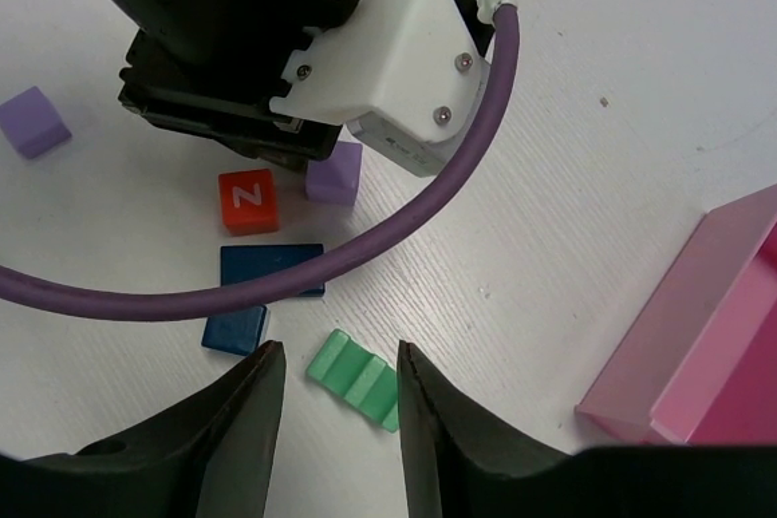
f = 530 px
### A cursor meant for the lilac block seen at (30, 121) was placed on the blue block seen at (256, 261) by mistake. Which direction, as seen in this photo, corrects it: right or left?
left

### Someone named the side of the lilac block seen at (30, 121) that the blue block seen at (256, 261) is on and got it right. Which side did they name, left or right?
right

